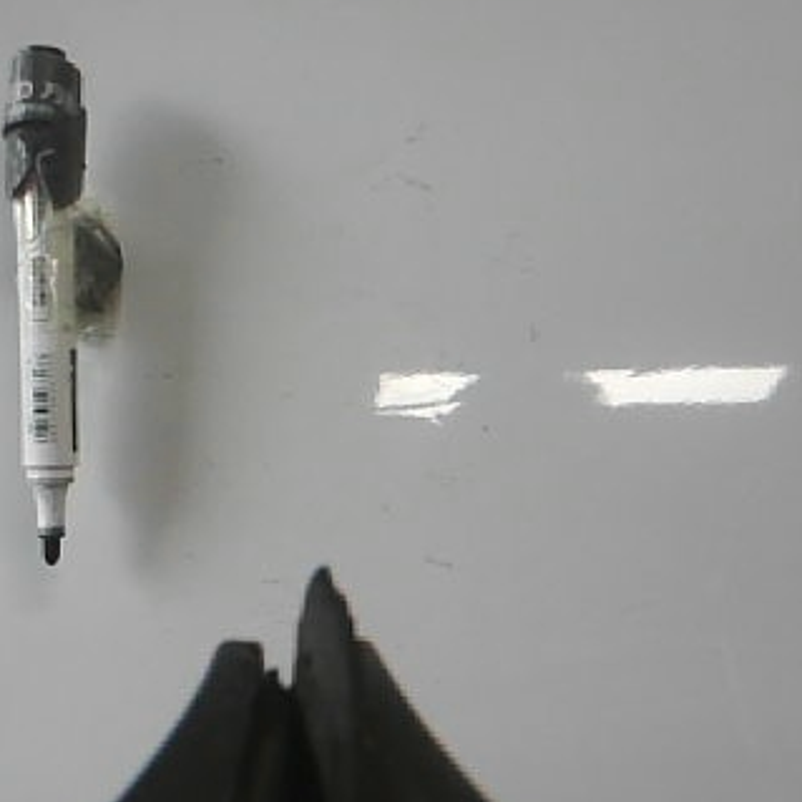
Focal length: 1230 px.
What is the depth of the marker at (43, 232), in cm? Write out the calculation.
True size ≈ 13.1 cm
Endpoints: (43, 46), (43, 556)
Size in the image = 556 - 46 = 510 px
Depth = focal length * true size / size in the image = 1230 * 13.1 / 510 = 31.6 cm
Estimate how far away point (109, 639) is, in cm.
33.9
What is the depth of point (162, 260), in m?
0.34
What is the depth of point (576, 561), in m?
0.34
